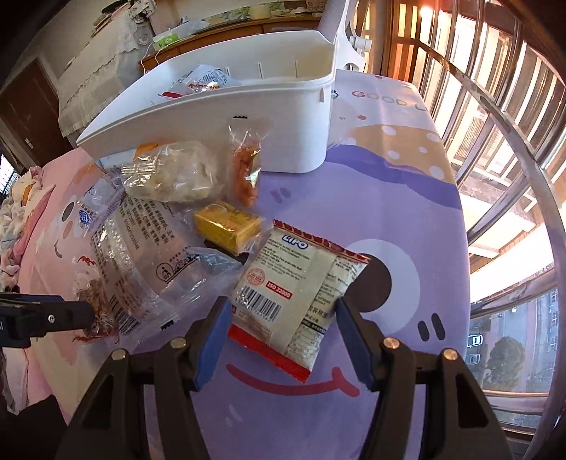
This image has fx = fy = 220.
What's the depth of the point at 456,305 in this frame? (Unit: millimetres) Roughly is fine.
I'd estimate 115 millimeters.
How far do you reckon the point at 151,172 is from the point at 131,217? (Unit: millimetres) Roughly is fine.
It comes to 37 millimeters.
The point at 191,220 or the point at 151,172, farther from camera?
It would be the point at 191,220.
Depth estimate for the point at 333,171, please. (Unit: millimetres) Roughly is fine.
I'd estimate 177 millimeters.
